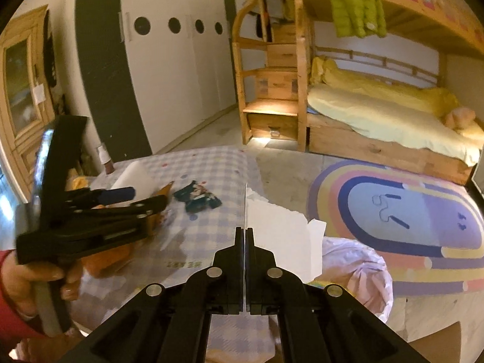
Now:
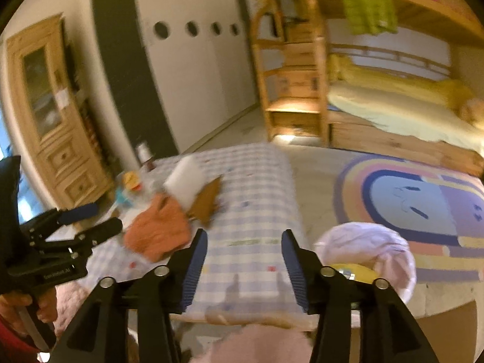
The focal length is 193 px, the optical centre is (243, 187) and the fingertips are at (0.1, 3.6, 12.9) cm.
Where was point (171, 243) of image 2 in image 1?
[110, 259]
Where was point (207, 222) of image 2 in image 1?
[150, 236]
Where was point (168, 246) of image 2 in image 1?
[107, 261]
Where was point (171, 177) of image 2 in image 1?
[116, 184]
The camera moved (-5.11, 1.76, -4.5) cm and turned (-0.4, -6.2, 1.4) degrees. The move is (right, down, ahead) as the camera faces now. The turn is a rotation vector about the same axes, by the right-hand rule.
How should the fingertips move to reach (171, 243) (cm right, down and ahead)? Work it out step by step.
Same point in image 1: (110, 259)
Lens distortion: too large to triangulate
Estimated depth ≈ 26.1 cm
Right of the camera ≈ -10.7 cm
Down from the camera ≈ 8.3 cm
From the fingertips = (right, down, depth) - fingertips = (-10.7, 8.3, 26.1) - (0.1, 3.6, 12.9) = (-10.8, 4.7, 13.2) cm
Is that point where the fingertips would close? no
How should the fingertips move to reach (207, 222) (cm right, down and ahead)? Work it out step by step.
Same point in image 1: (150, 236)
Lens distortion: too large to triangulate
Estimated depth ≈ 31.3 cm
Right of the camera ≈ -6.0 cm
Down from the camera ≈ 5.8 cm
From the fingertips = (right, down, depth) - fingertips = (-6.0, 5.8, 31.3) - (0.1, 3.6, 12.9) = (-6.1, 2.2, 18.4) cm
Is that point where the fingertips would close? no
